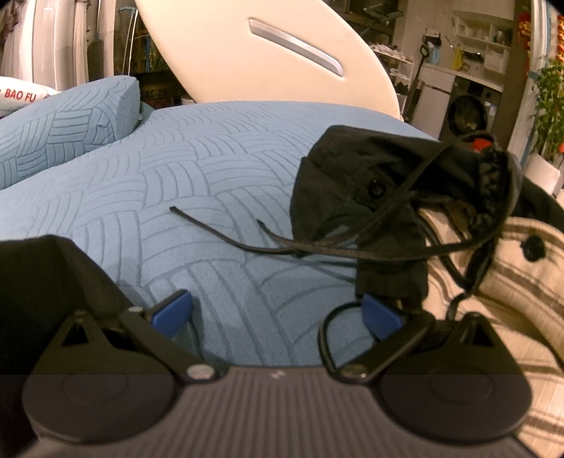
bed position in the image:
(211, 169)
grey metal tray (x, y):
Grey metal tray not visible.
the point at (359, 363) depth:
7 centimeters.
